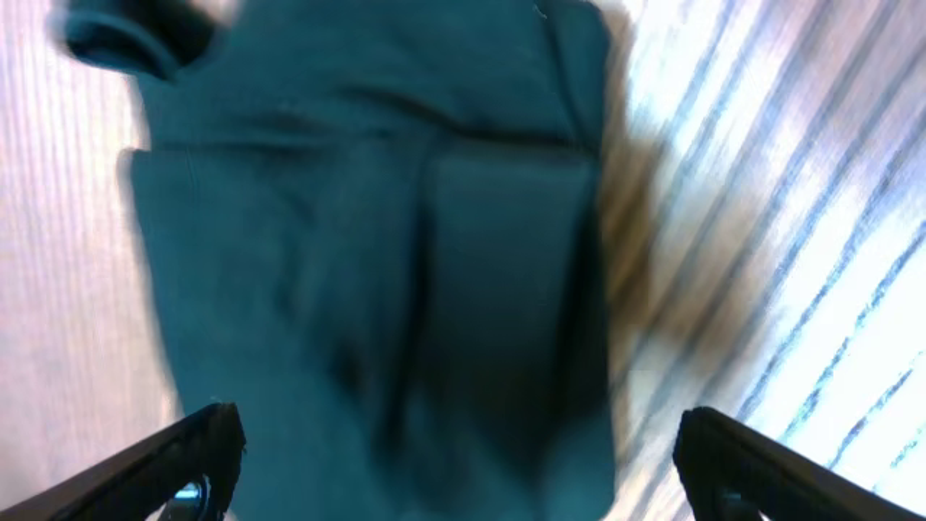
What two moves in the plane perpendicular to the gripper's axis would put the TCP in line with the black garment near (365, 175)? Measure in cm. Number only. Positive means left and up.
2.8, 3.6
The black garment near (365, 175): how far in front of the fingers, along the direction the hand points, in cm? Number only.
6.5
